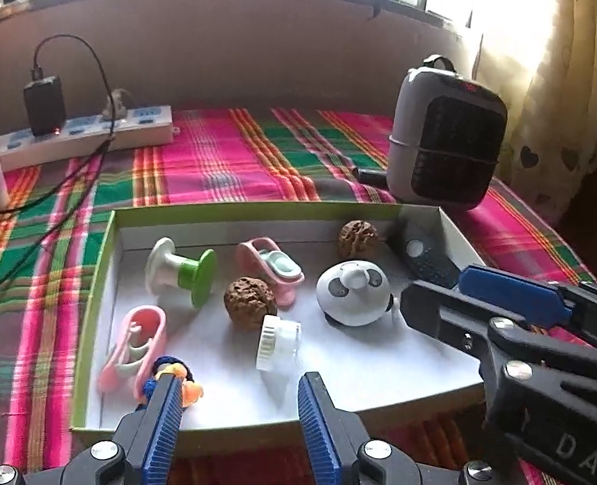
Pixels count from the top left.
range to the surface at [328, 409]:
9.2 cm
distance to the surface at [3, 93] minus distance to the surface at [155, 237]:
16.3 cm
camera-to-surface at [479, 135] distance:
28.8 cm
range to the surface at [232, 211]:
22.6 cm
